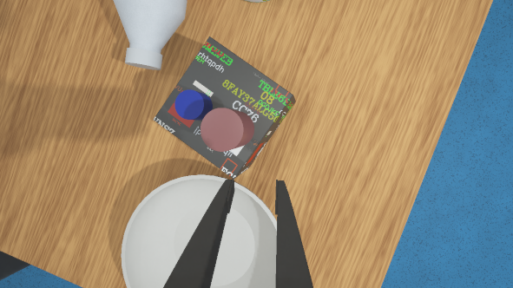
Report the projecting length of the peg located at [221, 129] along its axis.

0.04 metres

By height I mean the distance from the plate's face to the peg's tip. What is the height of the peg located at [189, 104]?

0.02 metres

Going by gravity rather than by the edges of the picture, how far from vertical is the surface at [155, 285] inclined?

43 degrees

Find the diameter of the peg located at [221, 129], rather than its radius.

0.03 metres

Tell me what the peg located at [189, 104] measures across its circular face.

0.02 metres

